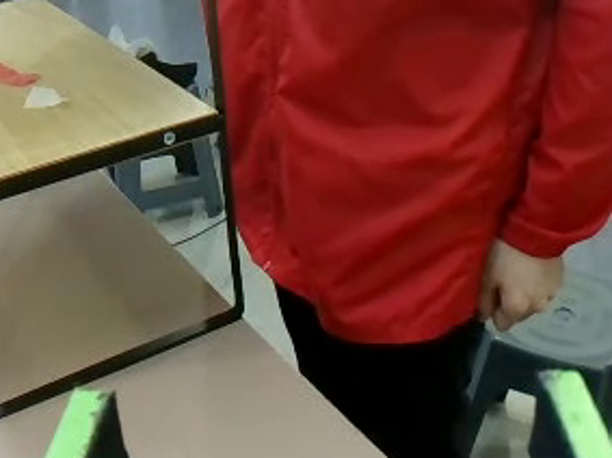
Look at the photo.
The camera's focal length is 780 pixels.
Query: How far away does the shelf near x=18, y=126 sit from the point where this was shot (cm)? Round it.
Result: 47 centimetres
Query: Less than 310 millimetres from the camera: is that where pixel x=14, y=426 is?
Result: no
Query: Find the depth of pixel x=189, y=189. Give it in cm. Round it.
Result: 238 centimetres
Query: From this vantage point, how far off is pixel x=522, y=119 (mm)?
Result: 533 millimetres
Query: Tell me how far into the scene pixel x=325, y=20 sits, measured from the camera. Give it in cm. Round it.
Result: 52 centimetres
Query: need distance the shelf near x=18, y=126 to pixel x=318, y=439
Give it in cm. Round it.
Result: 27 centimetres
